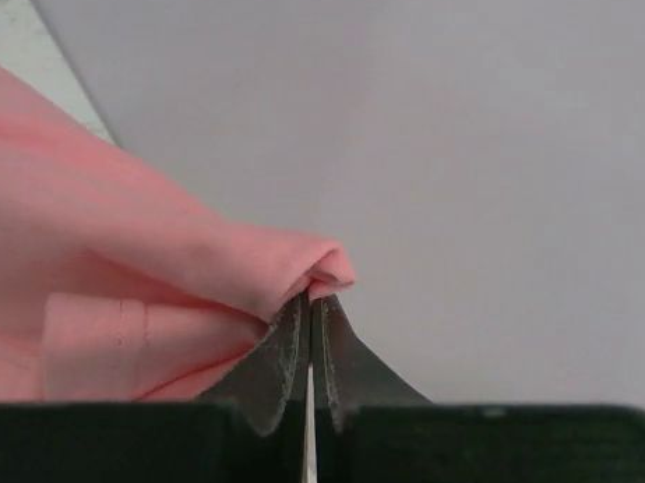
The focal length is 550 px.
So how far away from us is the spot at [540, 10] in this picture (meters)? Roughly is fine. I'd say 0.42 m.
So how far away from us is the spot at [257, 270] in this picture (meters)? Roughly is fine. About 0.13 m.
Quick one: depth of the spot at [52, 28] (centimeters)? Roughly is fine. Roughly 67 cm from the viewpoint.
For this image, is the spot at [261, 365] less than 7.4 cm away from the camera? Nope
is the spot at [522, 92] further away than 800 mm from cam Nope
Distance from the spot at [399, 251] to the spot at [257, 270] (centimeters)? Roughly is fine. Around 43 cm, point to point.
